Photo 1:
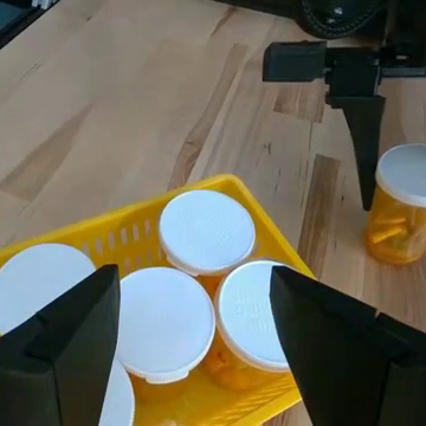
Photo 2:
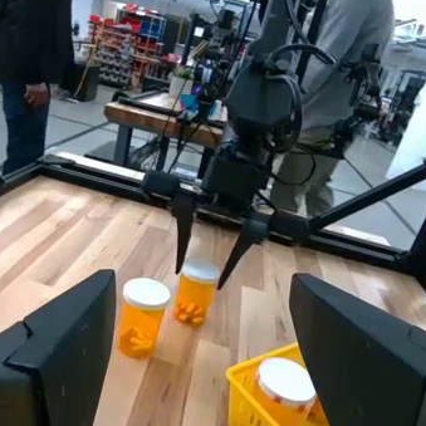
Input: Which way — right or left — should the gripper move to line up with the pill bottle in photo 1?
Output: right
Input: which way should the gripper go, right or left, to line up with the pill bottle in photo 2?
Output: left
